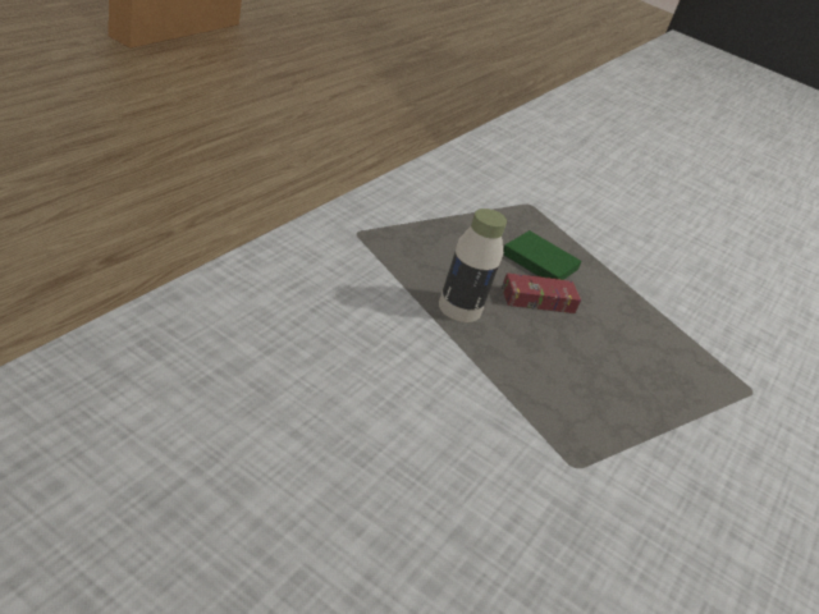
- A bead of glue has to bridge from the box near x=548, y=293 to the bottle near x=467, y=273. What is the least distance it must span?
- 32 mm
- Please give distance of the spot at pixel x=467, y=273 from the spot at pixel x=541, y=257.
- 163 mm
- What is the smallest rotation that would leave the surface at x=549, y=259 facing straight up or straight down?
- 0 degrees
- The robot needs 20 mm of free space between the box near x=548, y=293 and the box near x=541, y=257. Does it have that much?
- No
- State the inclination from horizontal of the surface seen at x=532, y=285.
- 0 degrees
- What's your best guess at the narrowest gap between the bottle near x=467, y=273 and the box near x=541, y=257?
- 100 mm
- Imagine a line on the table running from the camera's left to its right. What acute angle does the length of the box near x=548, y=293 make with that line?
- 7 degrees
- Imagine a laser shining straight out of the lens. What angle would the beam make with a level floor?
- 36 degrees
